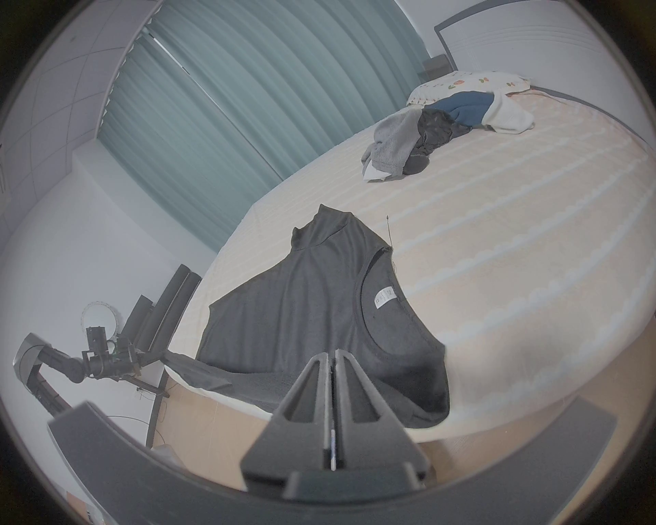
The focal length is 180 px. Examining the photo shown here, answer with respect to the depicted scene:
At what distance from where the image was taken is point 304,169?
118.8cm

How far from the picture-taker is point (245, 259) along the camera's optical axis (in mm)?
665

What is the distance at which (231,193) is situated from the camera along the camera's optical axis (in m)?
1.747

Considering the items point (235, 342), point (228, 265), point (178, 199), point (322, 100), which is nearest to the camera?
point (235, 342)

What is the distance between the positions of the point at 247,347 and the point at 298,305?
14.2 centimetres

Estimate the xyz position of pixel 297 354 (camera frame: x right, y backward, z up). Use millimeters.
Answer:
(-45, -248, -138)

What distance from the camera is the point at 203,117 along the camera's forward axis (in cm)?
112.3

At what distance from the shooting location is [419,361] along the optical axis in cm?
15.5

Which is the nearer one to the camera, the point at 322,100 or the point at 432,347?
the point at 432,347

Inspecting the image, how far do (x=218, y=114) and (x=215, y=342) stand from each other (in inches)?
72.25

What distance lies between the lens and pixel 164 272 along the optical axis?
175.5cm

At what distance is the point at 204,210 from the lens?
6.262 feet

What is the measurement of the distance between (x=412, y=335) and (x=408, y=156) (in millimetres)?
381

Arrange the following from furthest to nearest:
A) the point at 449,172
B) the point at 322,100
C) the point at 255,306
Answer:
the point at 322,100, the point at 255,306, the point at 449,172

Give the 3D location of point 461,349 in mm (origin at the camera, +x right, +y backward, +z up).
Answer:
(134, -141, -87)

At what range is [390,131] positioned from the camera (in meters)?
0.360

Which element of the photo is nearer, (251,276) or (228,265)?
(251,276)

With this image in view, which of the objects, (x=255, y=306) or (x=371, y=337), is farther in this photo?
(x=255, y=306)

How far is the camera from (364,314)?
0.237m

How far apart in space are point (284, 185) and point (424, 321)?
1303 millimetres

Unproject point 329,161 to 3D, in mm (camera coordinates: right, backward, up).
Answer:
(8, -912, 566)

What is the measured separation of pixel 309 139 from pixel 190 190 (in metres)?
1.517

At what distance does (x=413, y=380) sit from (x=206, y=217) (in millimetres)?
2582
